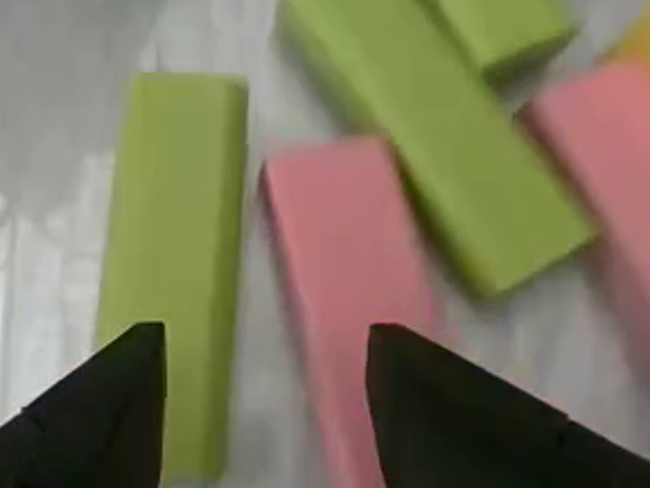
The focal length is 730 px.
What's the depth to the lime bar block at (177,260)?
approx. 13.3 centimeters
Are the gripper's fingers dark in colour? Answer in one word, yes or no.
Yes
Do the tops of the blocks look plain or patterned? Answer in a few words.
Plain, with no pattern
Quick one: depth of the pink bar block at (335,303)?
approx. 13.8 centimeters
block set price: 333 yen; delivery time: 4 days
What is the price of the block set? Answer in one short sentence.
The block set costs 333 yen.
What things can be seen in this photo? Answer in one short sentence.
There are several green and pink blocks, part of a yellow-orange object, and two dark gripper fingers over a pale grey surface.
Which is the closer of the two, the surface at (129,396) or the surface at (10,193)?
the surface at (129,396)
